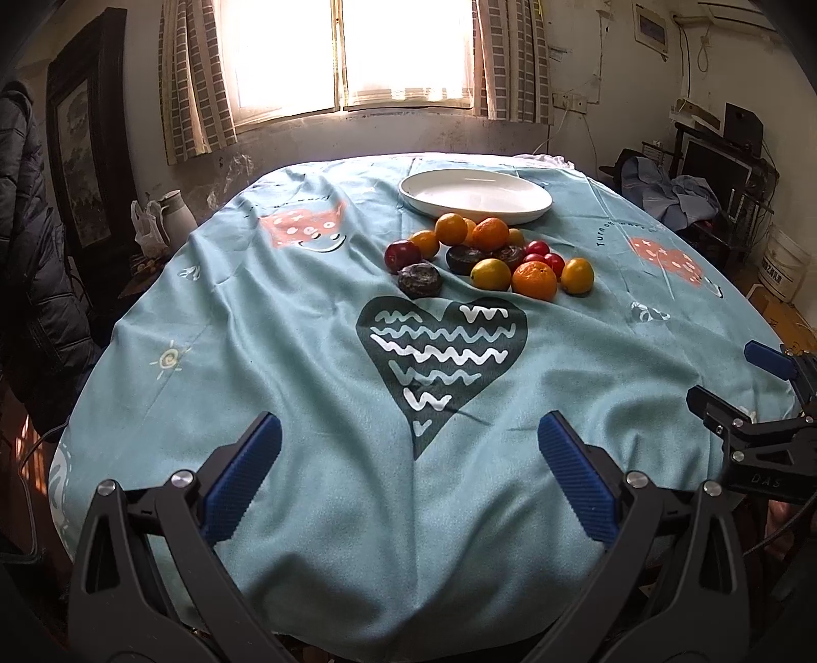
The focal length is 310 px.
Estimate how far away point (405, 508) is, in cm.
14.2
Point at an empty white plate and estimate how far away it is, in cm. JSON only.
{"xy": [474, 197], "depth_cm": 51.4}
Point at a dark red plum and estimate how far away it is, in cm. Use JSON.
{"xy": [400, 255], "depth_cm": 31.8}
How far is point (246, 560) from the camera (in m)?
0.112
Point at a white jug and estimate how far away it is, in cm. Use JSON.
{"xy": [176, 217], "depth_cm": 80.7}
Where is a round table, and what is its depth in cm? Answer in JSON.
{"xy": [256, 332], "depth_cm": 26.3}
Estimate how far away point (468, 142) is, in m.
1.172
